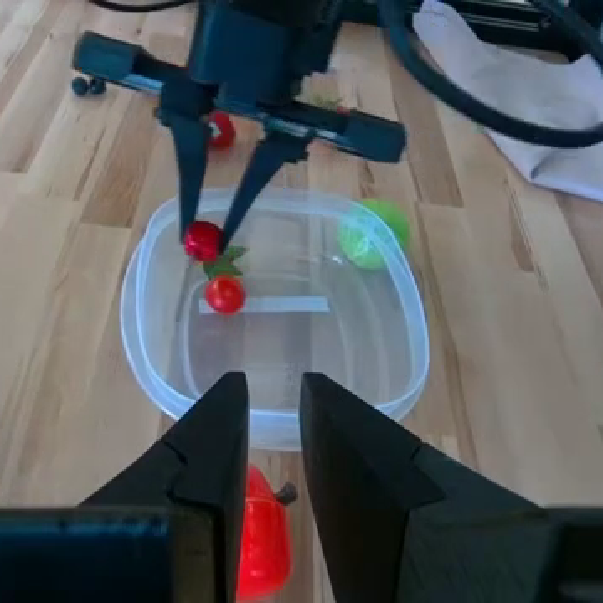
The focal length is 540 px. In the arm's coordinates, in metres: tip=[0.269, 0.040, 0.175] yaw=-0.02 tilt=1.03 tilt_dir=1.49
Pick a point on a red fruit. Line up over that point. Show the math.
Red fruit: pixel (258, 535)
Going straight down, the gripper lands at: (217, 596)
Gap right in the picture: about 0.017 m
Gap up in the picture: about 0.020 m
Picture right, in the arm's axes = (cos(yaw), sin(yaw)) = (cos(-0.02), sin(-0.02)) = (1.000, -0.020)
Picture up, in the arm's axes = (-sin(yaw), cos(yaw)) = (0.020, 1.000)
Move = gap right * picture right + gap up * picture up = 0.017 * (1.000, -0.020) + 0.020 * (0.020, 1.000) = (0.017, 0.020) m
Goal = tip + move = (0.269, 0.040) + (0.017, 0.020) = (0.286, 0.060) m
Distance to move = sqrt(0.017^2 + 0.020^2) = 0.026 m
Already lined up (within 0.02 m)? 0.026 >= 0.02, so no
